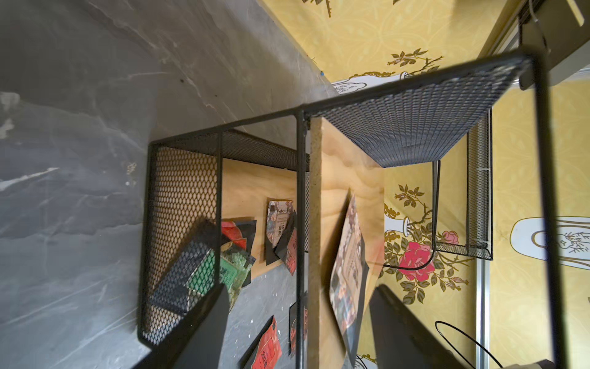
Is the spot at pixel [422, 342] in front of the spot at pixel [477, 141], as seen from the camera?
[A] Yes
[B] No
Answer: A
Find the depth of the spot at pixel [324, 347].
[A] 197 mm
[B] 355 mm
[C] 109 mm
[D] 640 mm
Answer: C
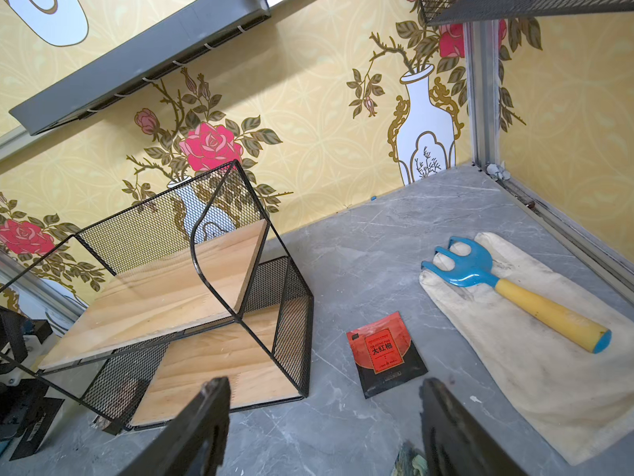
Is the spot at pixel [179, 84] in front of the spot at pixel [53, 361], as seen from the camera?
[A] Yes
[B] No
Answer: B
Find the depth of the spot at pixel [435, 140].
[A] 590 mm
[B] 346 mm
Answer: A
